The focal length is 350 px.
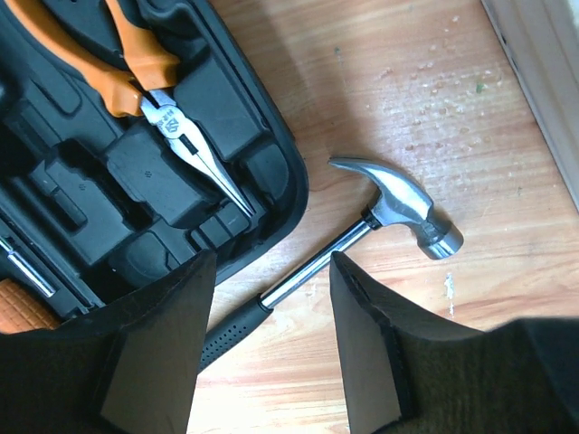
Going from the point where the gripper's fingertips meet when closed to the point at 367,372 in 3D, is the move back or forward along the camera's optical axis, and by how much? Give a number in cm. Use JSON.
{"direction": "back", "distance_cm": 6.5}

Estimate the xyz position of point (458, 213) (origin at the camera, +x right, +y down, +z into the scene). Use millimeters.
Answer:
(88, 0, 180)

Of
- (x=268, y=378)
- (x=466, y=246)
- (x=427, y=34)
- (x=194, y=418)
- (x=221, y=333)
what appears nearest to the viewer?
(x=427, y=34)

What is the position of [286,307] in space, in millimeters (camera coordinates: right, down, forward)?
(0, 57, 216)

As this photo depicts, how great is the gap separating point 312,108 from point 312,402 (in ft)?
0.632

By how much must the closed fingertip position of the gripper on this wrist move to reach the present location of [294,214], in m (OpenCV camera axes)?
(0.010, -0.020, 0.010)

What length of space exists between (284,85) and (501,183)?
11.8 cm

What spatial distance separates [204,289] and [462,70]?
5.80 inches

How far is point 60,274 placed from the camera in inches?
7.87

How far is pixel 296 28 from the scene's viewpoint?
16.3 centimetres

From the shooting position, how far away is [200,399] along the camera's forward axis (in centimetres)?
25.5

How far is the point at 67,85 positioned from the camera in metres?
0.181

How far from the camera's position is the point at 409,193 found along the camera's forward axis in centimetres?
16.4

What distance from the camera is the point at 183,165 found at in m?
0.169

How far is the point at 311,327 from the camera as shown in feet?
0.717

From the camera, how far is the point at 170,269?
0.214 meters

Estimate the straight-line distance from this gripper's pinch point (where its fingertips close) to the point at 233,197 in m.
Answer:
0.043

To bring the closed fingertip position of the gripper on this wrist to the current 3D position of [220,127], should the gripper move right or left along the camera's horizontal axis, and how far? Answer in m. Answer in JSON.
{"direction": "left", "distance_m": 0.023}

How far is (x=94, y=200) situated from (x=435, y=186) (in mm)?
174

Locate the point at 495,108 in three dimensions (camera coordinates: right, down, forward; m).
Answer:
(0.096, -0.049, 0.161)

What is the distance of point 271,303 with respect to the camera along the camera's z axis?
20.2 centimetres

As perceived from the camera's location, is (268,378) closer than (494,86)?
No

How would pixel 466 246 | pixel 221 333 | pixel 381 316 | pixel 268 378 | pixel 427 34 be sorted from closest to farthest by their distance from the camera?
1. pixel 381 316
2. pixel 427 34
3. pixel 466 246
4. pixel 221 333
5. pixel 268 378

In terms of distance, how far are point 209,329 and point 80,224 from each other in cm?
10.1

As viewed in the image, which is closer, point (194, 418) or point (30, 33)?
point (30, 33)

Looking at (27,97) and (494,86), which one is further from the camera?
(27,97)

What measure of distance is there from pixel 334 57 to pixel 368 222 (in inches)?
3.19
